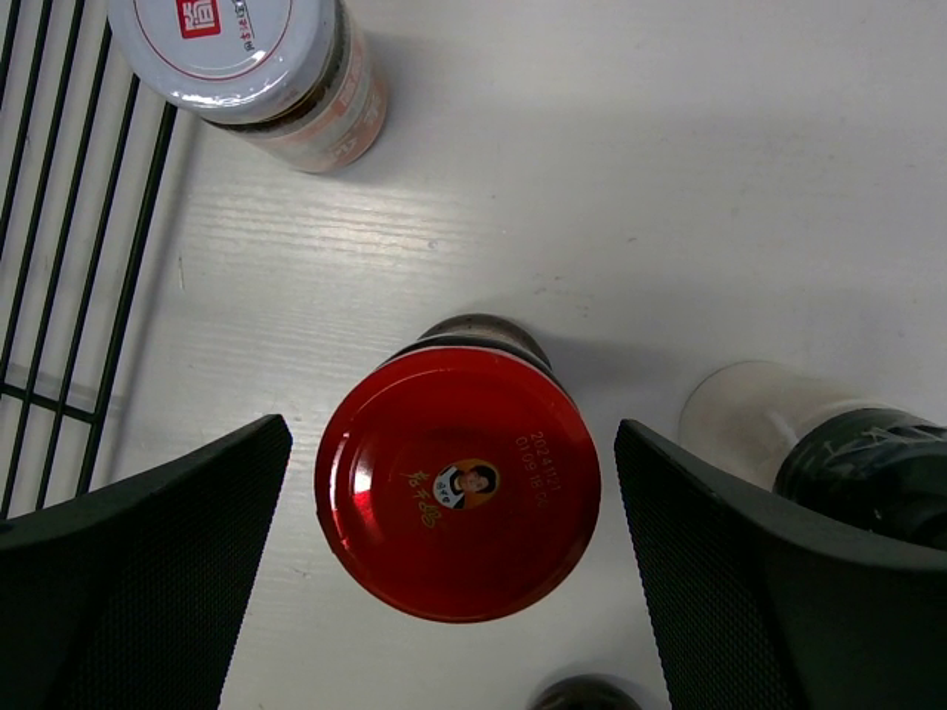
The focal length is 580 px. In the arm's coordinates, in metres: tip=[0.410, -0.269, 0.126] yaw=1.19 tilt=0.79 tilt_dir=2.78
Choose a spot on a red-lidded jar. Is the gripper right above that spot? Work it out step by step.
Red-lidded jar: at (459, 481)
Going straight down, the gripper lands at: (448, 427)
Error right in the image ≈ 0.004 m
Error up in the image ≈ -0.007 m
Image right, in the arm's axes = (cos(yaw), sin(yaw)) = (cos(1.19), sin(1.19)) = (0.372, 0.928)
Image up, in the arm's axes = (-sin(yaw), cos(yaw)) = (-0.928, 0.372)
Move = error right * image right + error up * image up = 0.004 * (0.372, 0.928) + (-0.007) * (-0.928, 0.372) = (0.008, 0.001) m
New position = tip + move = (0.410, -0.269) + (0.008, 0.001) = (0.418, -0.268) m
Distance to move = sqrt(0.008^2 + 0.001^2) = 0.008 m
Lined up (within 0.02 m)? 0.008 < 0.02, so yes
